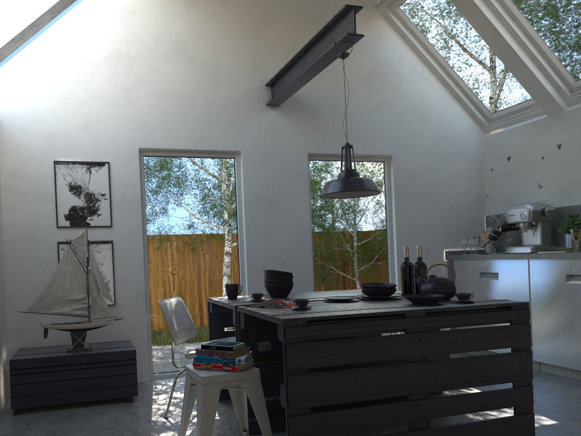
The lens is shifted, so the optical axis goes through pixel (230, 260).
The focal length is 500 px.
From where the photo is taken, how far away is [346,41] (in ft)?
11.3

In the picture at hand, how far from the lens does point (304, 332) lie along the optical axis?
2.43 m

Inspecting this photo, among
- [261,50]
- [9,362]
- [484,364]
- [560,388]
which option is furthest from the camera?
[261,50]

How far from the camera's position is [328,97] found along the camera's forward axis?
16.6 ft

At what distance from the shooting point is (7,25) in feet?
10.8

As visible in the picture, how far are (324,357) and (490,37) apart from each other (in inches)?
149

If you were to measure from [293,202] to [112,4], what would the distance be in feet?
8.02

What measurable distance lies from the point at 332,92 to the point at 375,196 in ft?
3.80

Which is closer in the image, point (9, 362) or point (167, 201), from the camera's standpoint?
point (9, 362)

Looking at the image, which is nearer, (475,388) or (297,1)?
(475,388)

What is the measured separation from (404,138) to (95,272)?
3526 millimetres

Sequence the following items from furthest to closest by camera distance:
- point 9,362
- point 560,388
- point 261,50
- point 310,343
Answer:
point 261,50 → point 560,388 → point 9,362 → point 310,343

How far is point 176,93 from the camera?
4.62 m

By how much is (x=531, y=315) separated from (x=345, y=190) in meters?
2.38

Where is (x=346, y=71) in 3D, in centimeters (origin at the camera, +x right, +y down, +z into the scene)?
(123, -195, 511)

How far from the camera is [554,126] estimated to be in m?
4.72

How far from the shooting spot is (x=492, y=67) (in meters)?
4.96

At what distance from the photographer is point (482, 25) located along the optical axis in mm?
4467

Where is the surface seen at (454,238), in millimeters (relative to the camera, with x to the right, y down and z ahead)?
(2483, -244, 5457)

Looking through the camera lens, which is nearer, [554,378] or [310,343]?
[310,343]

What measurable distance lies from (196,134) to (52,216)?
1514 millimetres

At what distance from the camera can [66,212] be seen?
4334 millimetres

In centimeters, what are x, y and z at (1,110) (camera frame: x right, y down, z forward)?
(-192, -127, 421)
